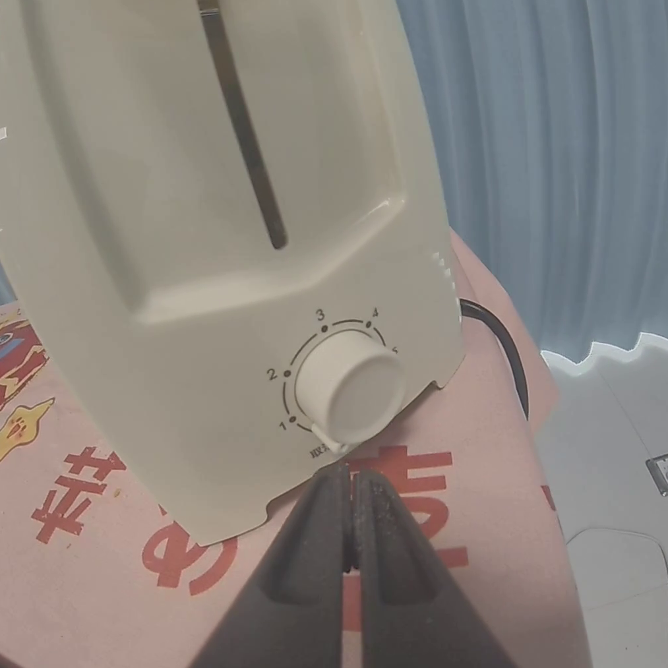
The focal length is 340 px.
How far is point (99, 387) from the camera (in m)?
0.06
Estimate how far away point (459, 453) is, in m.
0.11
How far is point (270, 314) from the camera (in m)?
0.08
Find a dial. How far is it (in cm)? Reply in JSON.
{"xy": [346, 389], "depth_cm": 8.1}
